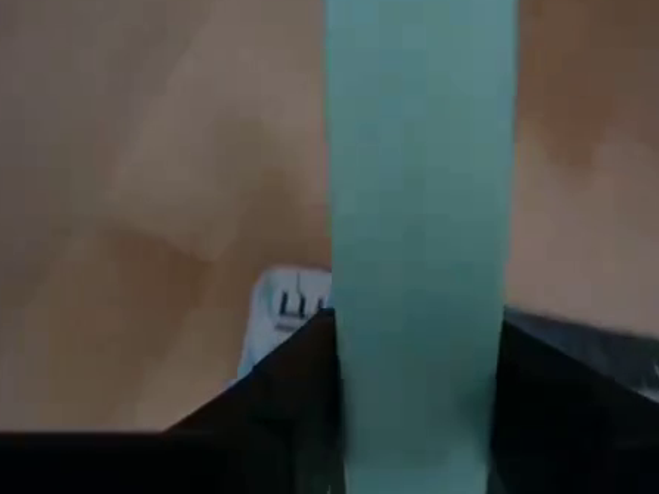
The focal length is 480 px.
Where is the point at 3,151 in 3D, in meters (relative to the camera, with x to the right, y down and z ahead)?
(-0.099, -0.029, 0.150)

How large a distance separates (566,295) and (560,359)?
0.534 feet

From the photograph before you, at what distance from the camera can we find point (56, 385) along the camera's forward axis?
0.502ft

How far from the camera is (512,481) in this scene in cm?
8.0

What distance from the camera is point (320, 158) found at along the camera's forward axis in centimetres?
18.3

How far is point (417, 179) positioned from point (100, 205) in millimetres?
124

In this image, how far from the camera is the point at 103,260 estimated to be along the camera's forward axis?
158mm

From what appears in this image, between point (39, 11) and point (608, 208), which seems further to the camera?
point (608, 208)

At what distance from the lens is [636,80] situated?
0.778ft

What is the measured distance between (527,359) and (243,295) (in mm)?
114

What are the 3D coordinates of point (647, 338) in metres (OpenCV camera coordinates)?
(0.167, 0.048, 0.238)

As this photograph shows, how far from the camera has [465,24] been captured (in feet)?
0.205

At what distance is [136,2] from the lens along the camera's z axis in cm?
16.2

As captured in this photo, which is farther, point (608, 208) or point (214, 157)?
point (608, 208)

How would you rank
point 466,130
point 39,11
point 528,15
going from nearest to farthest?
point 466,130 → point 39,11 → point 528,15

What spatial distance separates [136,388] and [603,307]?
212mm

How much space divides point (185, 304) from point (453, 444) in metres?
0.111

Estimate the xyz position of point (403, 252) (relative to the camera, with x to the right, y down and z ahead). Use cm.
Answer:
(1.1, 0.1, 7.2)

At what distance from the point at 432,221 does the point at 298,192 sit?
114 mm

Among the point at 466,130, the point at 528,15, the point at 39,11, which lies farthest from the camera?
the point at 528,15

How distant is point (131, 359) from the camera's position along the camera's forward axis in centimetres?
16.0

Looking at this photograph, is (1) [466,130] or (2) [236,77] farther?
(2) [236,77]

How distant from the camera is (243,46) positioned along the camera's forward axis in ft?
0.570
